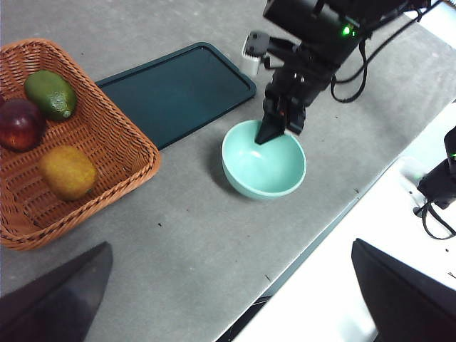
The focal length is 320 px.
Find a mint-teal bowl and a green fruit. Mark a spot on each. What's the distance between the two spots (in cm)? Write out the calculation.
Mint-teal bowl: at (265, 171), depth ≈ 50.8 cm
Green fruit: at (48, 90), depth ≈ 43.3 cm
Offset in the image plane ≈ 31.6 cm
Depth offset = 50.8 - 43.3 = 7.5 cm
Distance = √(offset in the image plane² + depth offset²) = √(31.6² + 7.5²) = 32.5 cm
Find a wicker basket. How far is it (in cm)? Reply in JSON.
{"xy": [125, 158], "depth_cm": 44.7}
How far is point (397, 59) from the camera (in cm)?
77.4
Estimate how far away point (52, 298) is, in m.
0.09
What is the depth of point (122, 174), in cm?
44.9
